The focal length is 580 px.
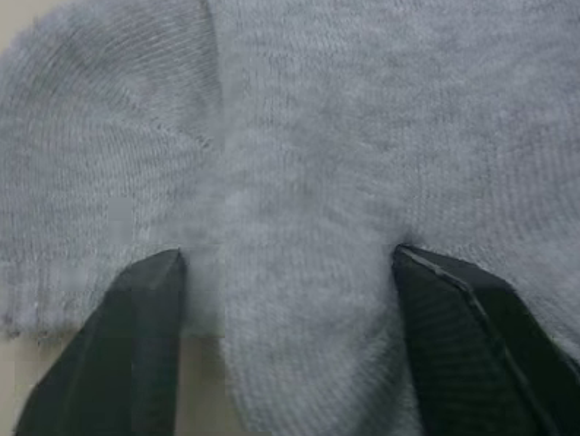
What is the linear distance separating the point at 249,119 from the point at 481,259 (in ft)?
0.146

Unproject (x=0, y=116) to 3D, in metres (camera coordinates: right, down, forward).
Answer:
(-0.053, -0.019, 0.101)

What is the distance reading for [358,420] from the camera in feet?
0.273

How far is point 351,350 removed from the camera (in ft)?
0.282

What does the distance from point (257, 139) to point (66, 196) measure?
37 mm

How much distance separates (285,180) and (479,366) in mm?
40

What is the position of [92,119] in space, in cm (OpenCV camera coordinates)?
(-3.8, -1.9, 10.7)

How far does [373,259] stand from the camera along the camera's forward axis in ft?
0.307

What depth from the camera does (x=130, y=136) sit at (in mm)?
108

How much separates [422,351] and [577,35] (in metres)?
0.064

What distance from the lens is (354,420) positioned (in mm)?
83

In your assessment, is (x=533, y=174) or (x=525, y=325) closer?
(x=525, y=325)

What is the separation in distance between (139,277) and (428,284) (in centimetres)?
3.9

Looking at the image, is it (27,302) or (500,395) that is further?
(27,302)

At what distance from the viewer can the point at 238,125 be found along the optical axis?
0.099 m

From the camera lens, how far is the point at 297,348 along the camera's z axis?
0.270 feet

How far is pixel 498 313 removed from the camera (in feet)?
0.236

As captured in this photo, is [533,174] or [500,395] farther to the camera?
[533,174]

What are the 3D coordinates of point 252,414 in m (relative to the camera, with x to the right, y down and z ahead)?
(-0.005, 0.027, 0.079)

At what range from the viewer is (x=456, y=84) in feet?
0.348

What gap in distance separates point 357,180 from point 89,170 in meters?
0.049
